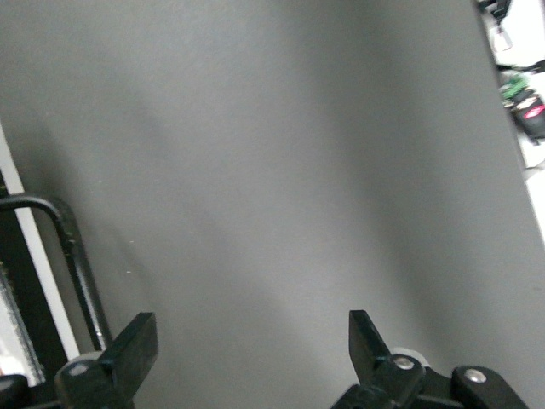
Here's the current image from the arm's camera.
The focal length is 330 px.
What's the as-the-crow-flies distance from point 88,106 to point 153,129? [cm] 5.9 cm
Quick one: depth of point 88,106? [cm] 29.9 cm
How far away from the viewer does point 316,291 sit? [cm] 38.4 cm
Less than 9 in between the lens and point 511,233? nope
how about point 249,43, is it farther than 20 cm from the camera yep
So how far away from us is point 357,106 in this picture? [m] 0.351 m
